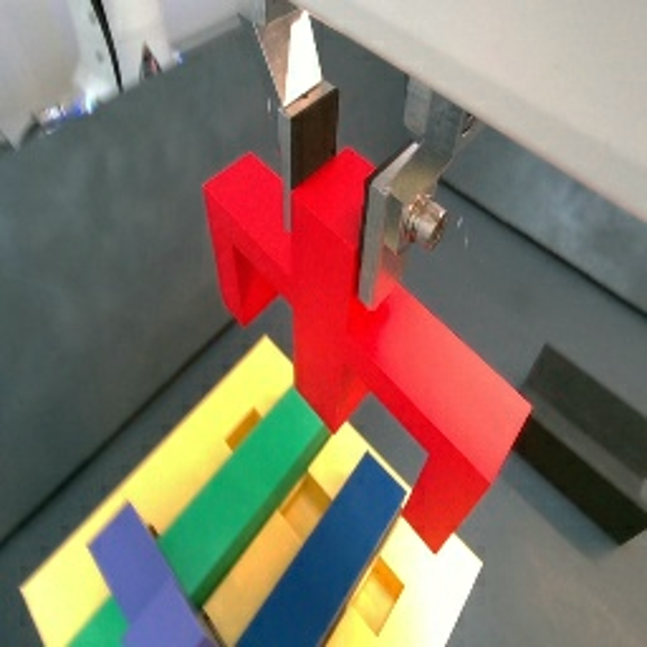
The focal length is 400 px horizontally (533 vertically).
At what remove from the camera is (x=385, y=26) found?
77mm

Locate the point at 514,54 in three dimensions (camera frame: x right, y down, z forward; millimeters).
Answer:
(31, -32, 61)

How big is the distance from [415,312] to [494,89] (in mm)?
97

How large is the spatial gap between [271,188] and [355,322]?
0.238ft

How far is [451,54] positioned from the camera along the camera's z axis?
6.8 cm

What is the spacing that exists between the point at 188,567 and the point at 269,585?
57 millimetres

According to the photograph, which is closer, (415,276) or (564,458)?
(564,458)

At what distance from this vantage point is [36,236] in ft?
1.121

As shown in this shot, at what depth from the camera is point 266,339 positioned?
14.75 inches

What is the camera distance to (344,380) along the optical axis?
178mm

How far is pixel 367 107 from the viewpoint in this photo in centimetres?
56.8

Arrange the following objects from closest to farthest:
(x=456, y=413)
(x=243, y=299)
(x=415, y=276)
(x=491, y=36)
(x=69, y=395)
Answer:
(x=491, y=36) → (x=456, y=413) → (x=243, y=299) → (x=69, y=395) → (x=415, y=276)

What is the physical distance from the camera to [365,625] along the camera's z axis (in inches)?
10.29

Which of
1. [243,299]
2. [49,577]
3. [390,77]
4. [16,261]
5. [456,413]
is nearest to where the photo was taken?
[456,413]

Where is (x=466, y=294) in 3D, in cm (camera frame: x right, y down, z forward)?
(18.4, -2.9, 48.4)

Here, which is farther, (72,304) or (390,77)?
(390,77)

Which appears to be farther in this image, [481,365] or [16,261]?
[16,261]

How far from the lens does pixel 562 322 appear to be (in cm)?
46.4

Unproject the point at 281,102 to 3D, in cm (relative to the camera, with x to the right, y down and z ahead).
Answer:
(-1.1, -5.3, 12.5)

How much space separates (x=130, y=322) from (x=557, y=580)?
42.0 centimetres

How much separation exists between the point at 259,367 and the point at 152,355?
11.9 cm

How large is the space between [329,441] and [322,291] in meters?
0.192

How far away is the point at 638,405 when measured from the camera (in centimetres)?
41.0
